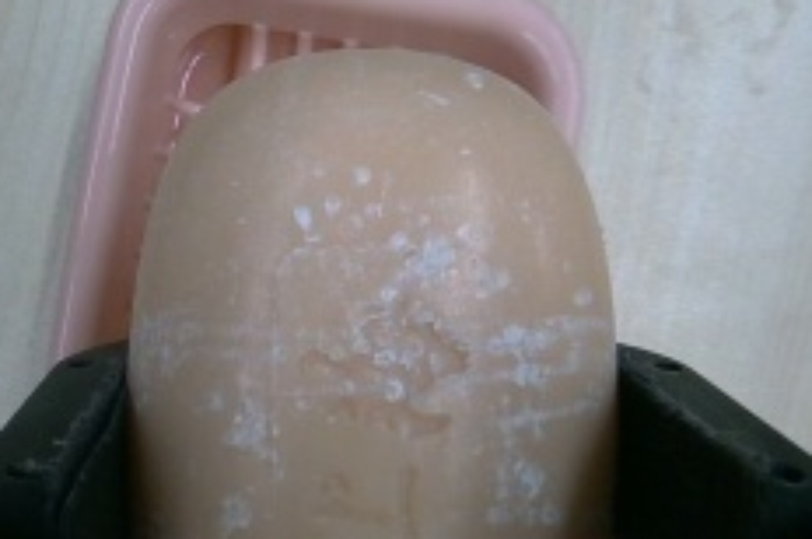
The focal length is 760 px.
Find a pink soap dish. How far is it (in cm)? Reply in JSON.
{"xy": [232, 5], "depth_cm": 13.7}
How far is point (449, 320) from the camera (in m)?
0.073
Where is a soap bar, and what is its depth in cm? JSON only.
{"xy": [372, 372], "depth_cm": 7.3}
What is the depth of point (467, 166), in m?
0.075
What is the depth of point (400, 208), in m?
0.074
